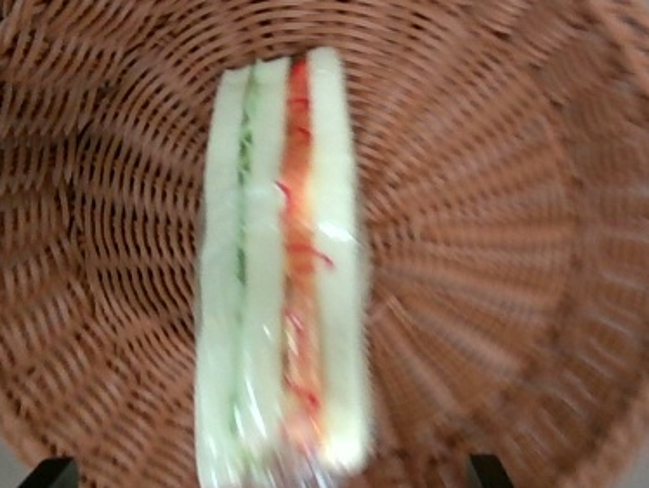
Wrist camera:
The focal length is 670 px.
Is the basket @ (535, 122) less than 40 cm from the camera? Yep
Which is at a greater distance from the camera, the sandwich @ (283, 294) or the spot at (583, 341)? spot at (583, 341)
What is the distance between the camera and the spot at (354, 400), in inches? 7.7
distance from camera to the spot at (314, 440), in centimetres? 18.9
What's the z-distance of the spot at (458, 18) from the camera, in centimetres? 25.7
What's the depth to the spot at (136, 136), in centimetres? 28.2
